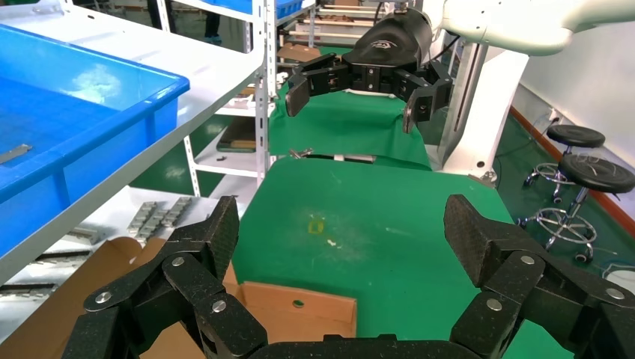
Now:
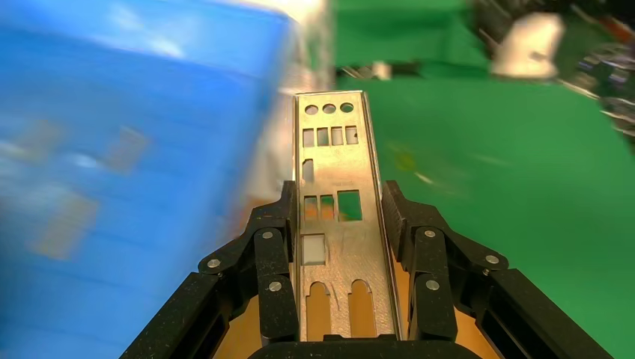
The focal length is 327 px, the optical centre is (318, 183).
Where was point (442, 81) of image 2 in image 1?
[368, 165]
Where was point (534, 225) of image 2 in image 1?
[421, 290]
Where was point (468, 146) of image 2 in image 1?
[378, 218]
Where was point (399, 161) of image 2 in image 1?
[312, 225]
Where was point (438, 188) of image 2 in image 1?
[341, 251]
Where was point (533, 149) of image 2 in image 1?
[435, 226]
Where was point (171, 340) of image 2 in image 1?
on the gripper
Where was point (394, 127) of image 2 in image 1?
[316, 197]
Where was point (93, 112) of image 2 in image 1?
out of view
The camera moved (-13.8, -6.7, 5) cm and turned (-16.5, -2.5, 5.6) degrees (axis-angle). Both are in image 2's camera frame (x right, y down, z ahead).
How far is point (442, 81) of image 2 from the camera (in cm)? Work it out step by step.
Same point in image 1: (368, 165)
Lens distortion: small
Corrected for the turn = (368, 165) rotated by (16.5, 2.5, -5.6) degrees = (379, 60)
Parallax in x = 379 - 442 = -63 px
Pixels from centre = 379 - 318 = 61 px
Depth = (focal length * move right - pixels from centre * move ahead) / parallax = (327 * (-13.8) - 61 * 5) / (-63) = (-4512.6 - 305) / (-63) = -4817.6 / (-63) = 76.5 cm
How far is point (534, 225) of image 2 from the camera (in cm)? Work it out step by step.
Same point in image 1: (421, 290)
Lens distortion: small
Corrected for the turn = (421, 290) rotated by (16.5, 2.5, -5.6) degrees = (437, 182)
Parallax in x = 437 - 534 = -97 px
Pixels from centre = 437 - 318 = 119 px
Depth = (focal length * move right - pixels from centre * move ahead) / parallax = (327 * (-13.8) - 119 * 5) / (-97) = (-4512.6 - 595) / (-97) = -5107.6 / (-97) = 52.7 cm
